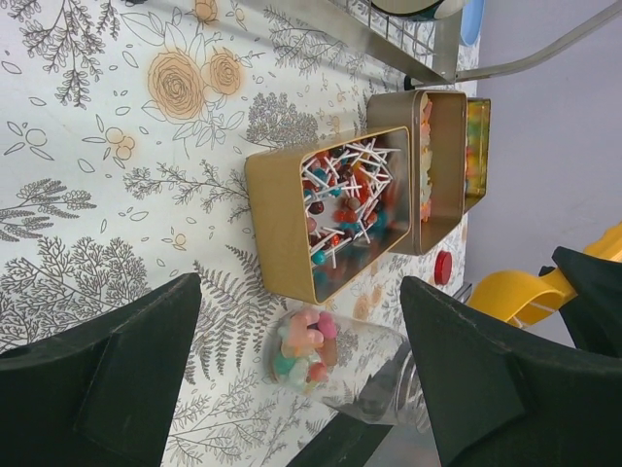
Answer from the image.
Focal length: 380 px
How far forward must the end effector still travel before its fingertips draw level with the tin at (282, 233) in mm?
96
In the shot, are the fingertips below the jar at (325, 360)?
no
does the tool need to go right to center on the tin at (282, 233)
no
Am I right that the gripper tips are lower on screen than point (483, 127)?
yes
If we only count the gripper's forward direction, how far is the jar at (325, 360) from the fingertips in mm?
35
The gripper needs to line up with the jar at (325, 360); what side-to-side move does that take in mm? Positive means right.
18
